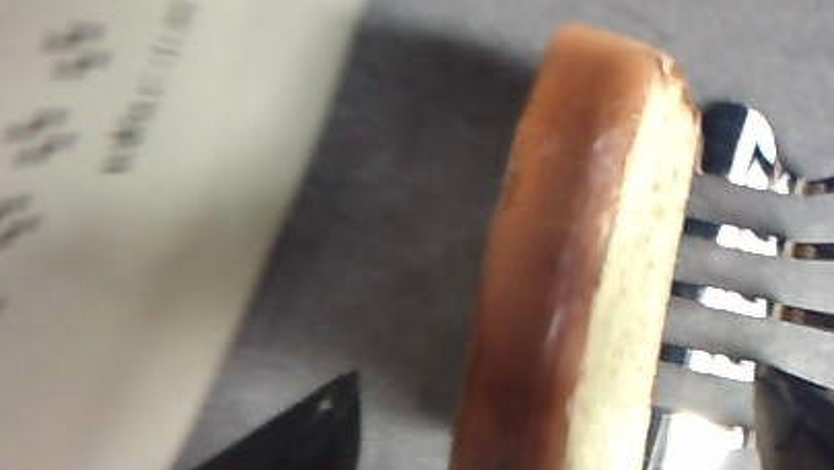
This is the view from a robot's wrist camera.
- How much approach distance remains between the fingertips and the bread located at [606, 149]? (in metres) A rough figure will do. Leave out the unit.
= 0.04
